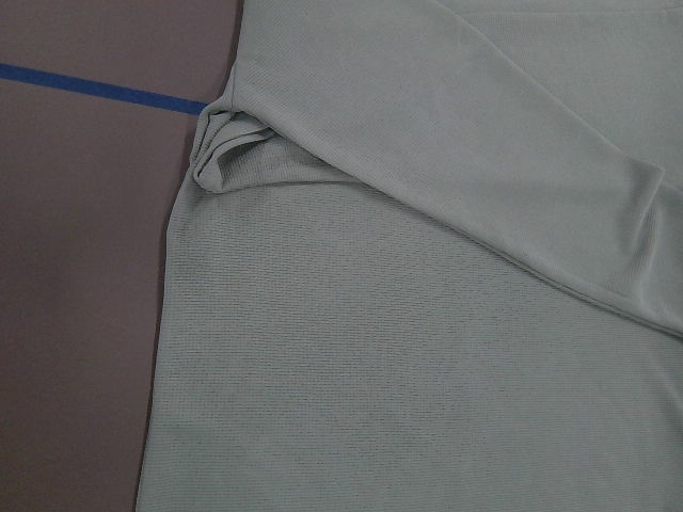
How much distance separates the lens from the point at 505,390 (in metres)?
0.372

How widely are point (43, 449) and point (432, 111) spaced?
350 millimetres

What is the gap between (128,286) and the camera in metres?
0.315

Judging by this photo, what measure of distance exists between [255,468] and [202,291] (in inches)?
4.68

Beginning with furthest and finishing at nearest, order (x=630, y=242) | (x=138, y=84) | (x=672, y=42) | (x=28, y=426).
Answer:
(x=672, y=42) → (x=630, y=242) → (x=138, y=84) → (x=28, y=426)

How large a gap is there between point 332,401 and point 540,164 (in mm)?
254

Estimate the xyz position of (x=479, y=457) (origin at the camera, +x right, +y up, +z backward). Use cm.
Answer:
(9.9, -14.3, -35.9)

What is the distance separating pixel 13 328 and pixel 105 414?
0.075m

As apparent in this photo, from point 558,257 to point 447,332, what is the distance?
0.116m

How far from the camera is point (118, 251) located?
1.038 ft

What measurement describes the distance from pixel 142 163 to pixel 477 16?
297mm

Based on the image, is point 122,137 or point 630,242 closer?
point 122,137

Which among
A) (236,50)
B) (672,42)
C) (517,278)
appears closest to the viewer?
(236,50)

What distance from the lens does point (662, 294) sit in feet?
1.386

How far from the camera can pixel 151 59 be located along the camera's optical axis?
1.118 feet

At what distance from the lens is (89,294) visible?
0.308 meters

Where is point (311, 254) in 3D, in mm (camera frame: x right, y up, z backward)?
(-22, 3, -349)

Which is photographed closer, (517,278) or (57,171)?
(57,171)

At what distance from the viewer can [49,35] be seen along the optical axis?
32.5cm

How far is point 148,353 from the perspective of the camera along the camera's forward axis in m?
0.312

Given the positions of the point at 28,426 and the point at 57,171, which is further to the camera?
the point at 57,171

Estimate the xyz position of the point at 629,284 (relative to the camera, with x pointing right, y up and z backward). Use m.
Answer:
(0.239, -0.021, -0.412)

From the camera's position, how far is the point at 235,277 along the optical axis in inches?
13.07
